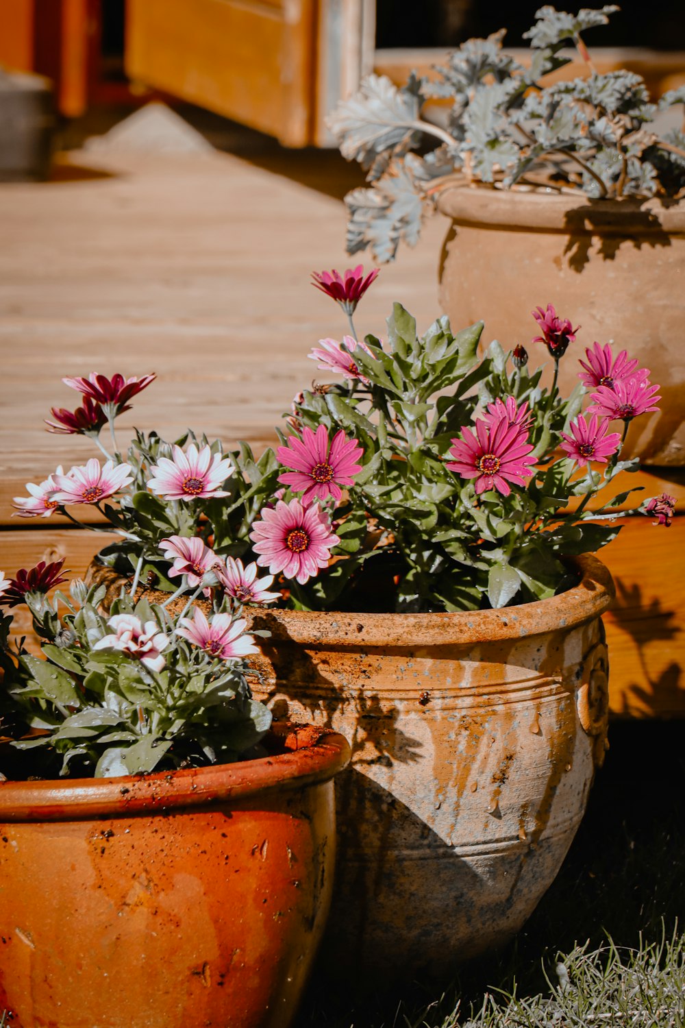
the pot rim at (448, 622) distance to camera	1.45 m.
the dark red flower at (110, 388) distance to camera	1.47 m.
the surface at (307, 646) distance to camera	1.46 m.
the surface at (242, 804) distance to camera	1.36 m.
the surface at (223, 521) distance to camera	1.53 m.
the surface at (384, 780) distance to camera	1.48 m.
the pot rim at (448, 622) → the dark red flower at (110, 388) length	0.33 m.
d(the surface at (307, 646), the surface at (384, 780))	0.13 m.
